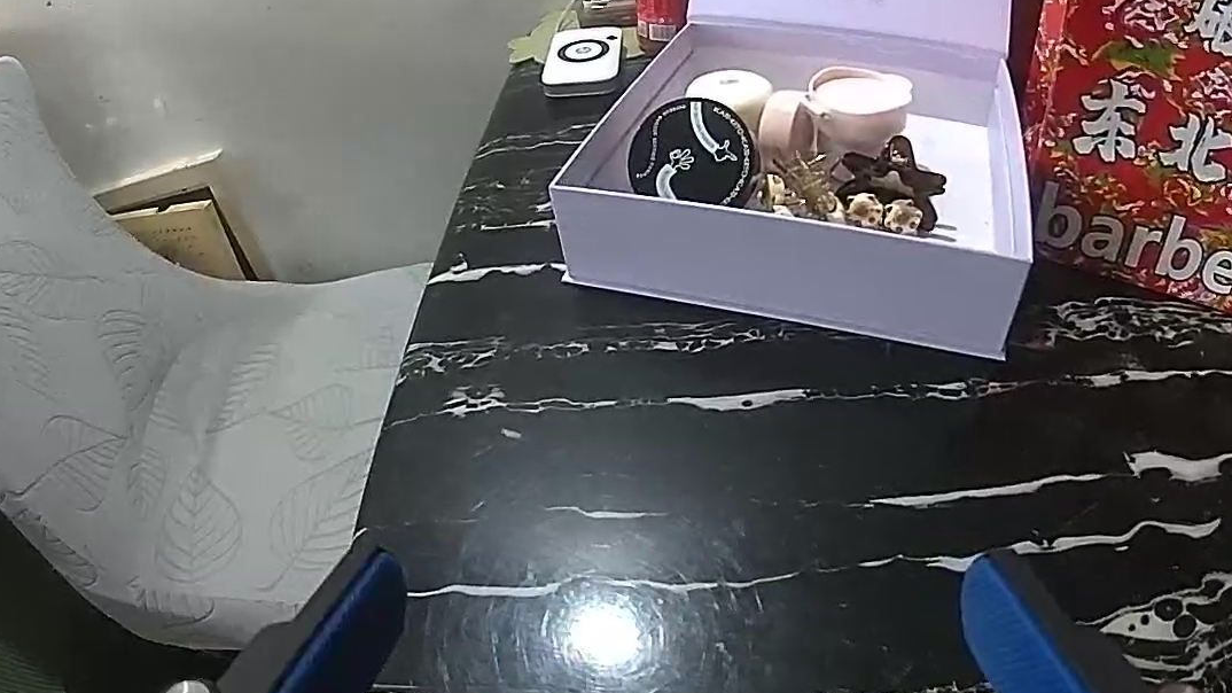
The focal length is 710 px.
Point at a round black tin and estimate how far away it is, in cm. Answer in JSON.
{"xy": [694, 150], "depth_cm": 34.6}
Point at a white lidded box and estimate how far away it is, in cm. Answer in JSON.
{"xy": [801, 286], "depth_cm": 31.6}
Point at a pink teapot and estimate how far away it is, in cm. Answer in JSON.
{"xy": [852, 102], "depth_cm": 35.8}
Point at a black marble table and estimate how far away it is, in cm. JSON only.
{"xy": [709, 527], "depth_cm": 26.1}
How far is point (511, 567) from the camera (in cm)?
25.3
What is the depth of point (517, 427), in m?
0.30
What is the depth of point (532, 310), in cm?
35.0
